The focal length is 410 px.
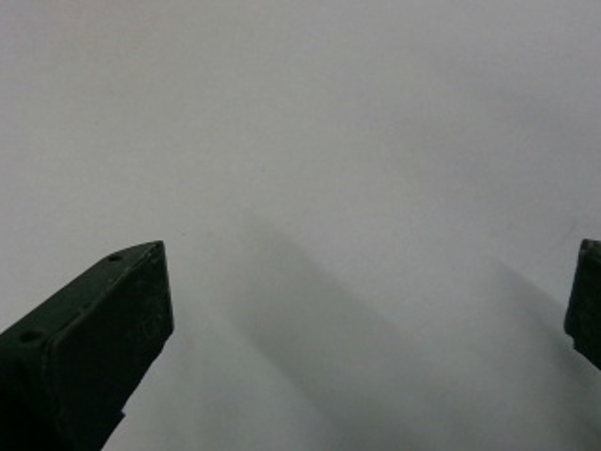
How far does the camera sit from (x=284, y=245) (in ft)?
0.415

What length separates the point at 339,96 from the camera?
0.475ft

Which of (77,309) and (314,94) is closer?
(77,309)

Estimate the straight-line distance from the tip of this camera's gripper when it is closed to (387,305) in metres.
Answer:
0.018

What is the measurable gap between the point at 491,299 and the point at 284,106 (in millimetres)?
94

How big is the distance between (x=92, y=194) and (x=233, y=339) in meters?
0.075

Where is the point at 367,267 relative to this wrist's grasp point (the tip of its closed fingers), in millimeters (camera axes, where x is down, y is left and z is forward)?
(6, -3, 7)

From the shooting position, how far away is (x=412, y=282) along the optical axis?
0.376 ft

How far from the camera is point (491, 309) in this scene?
10.8 centimetres

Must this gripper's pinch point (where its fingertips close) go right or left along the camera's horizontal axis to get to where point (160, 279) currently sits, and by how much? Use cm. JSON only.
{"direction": "left", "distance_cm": 4.6}

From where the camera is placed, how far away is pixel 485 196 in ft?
0.395

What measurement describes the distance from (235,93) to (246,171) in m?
0.035

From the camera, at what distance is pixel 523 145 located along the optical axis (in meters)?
0.124

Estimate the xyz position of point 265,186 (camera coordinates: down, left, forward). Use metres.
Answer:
(-0.013, 0.011, 0.136)

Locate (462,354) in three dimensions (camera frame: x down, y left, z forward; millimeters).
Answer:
(34, -43, 105)

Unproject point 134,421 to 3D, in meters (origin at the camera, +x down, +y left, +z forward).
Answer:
(0.054, 0.045, 0.114)

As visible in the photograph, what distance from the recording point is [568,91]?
0.129 meters

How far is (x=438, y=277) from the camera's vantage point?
0.373 feet

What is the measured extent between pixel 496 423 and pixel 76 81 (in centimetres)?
19.1

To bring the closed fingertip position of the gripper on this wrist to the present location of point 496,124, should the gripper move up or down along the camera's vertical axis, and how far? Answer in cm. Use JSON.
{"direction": "up", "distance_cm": 3.9}

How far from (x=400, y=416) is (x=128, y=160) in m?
0.123

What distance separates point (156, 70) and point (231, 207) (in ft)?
0.237

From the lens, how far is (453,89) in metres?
0.138

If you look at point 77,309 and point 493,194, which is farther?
point 493,194

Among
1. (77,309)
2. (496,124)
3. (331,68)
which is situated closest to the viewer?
(77,309)

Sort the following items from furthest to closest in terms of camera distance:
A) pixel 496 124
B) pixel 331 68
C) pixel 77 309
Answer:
pixel 331 68 > pixel 496 124 > pixel 77 309
